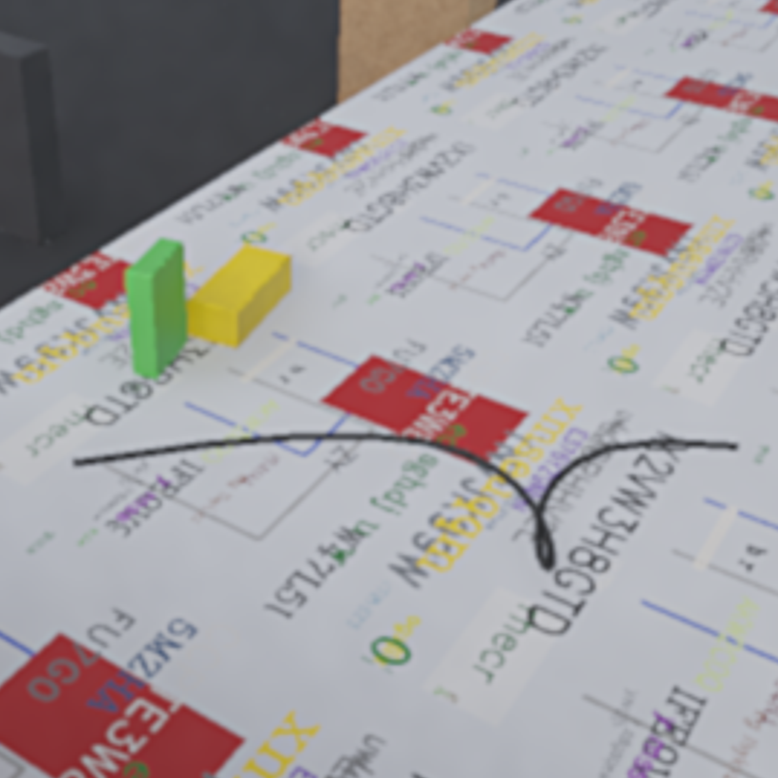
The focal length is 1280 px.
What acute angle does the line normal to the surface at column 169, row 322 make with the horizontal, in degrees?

0°

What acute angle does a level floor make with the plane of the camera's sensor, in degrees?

54°

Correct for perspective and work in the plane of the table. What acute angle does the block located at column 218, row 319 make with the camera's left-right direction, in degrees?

68°

